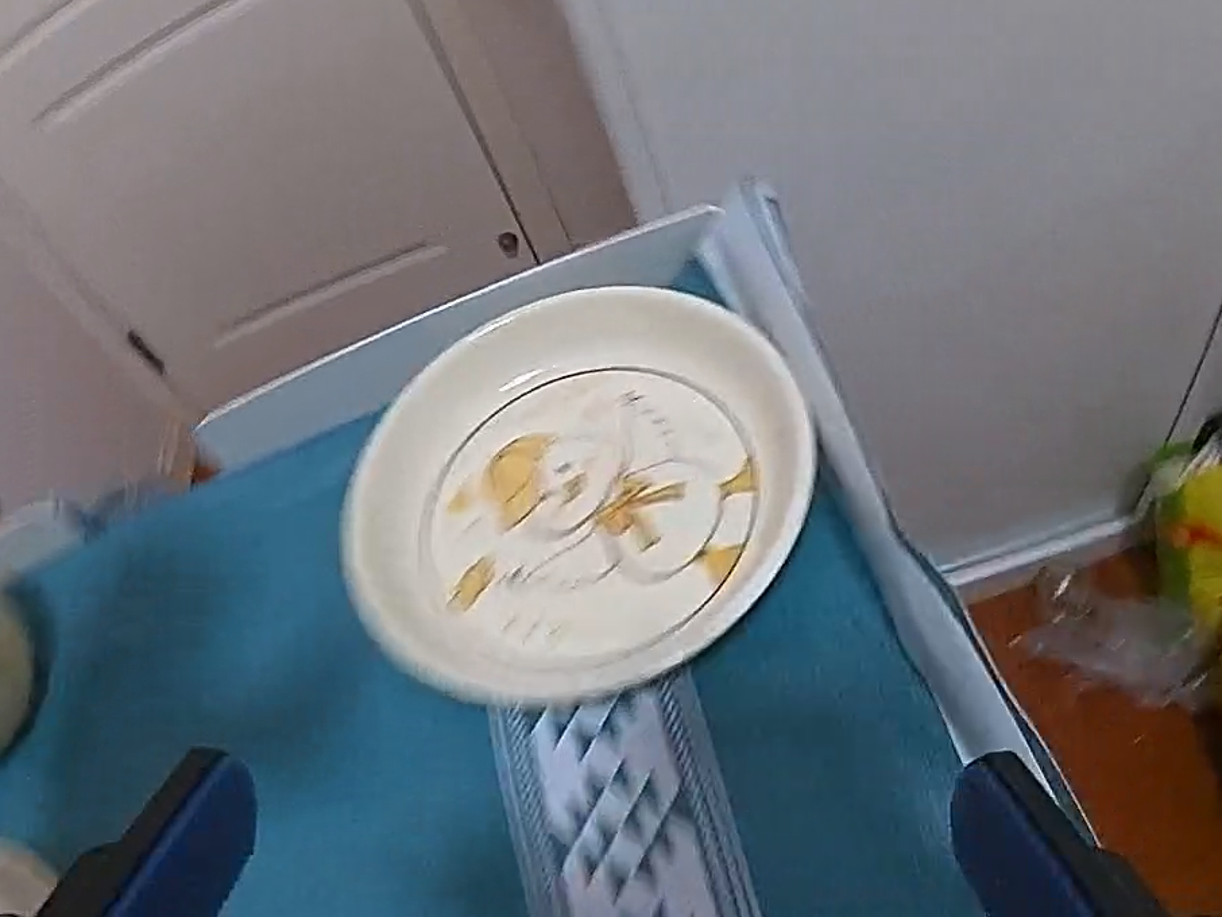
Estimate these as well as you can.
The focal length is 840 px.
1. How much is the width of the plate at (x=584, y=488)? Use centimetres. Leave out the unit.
17.8
